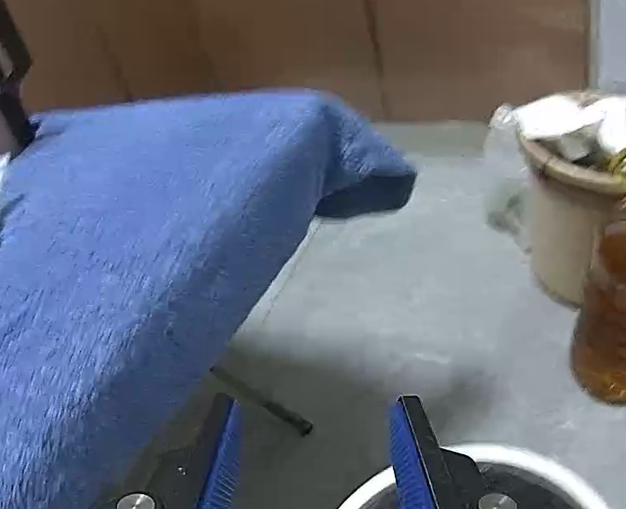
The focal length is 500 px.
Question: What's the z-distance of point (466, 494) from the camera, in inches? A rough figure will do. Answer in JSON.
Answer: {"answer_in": 3}

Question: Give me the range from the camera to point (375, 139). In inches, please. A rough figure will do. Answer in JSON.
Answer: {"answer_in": 18}

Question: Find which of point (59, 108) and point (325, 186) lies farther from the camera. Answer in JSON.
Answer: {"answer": "point (59, 108)"}

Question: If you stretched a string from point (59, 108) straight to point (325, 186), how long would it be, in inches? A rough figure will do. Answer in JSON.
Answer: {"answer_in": 26}

